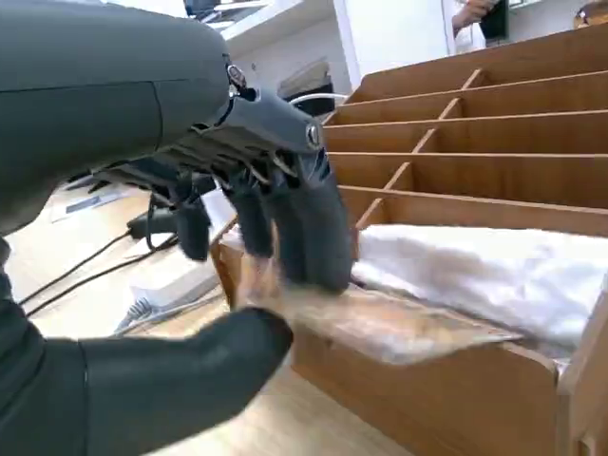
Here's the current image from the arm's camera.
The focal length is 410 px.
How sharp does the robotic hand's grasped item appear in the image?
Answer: Blurred, apparently by motion
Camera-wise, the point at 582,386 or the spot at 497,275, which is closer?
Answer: The point at 582,386
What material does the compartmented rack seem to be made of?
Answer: The rack seems to be made of wood or a wood-like board.
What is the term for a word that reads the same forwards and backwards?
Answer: Such a word is called a palindrome.
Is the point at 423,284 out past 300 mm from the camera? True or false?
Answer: False
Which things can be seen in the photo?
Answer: The photo shows a dark robotic hand holding a thin item, a brown rack with compartments, white material inside the rack, dark cables, and part of a person in the background.
